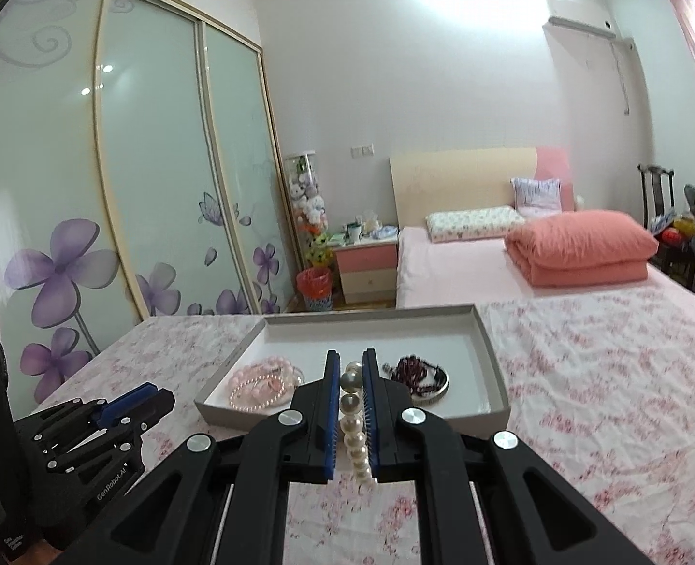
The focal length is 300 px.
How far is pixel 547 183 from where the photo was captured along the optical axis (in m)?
1.834

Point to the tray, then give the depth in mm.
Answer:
(490,353), 305 mm

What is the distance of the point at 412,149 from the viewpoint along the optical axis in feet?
6.966

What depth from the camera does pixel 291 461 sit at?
65mm

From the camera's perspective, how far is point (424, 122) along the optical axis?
2.025 metres

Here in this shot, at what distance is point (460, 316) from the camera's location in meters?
0.407

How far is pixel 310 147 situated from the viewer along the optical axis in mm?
2268

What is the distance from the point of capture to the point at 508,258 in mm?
1423

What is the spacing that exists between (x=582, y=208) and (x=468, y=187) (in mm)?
1028

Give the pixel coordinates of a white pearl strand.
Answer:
(354, 425)

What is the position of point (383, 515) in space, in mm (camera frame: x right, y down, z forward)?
(27, 182, 178)

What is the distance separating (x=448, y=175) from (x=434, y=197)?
0.208 m

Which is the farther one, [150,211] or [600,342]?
[150,211]

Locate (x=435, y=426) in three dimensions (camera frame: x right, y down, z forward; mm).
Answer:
(24, 39, 71)

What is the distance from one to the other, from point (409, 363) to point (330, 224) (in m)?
2.222

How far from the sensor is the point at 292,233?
254.1 centimetres

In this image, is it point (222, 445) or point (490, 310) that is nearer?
point (222, 445)

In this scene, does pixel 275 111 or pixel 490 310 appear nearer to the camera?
pixel 490 310

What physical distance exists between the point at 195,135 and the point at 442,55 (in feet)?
6.283
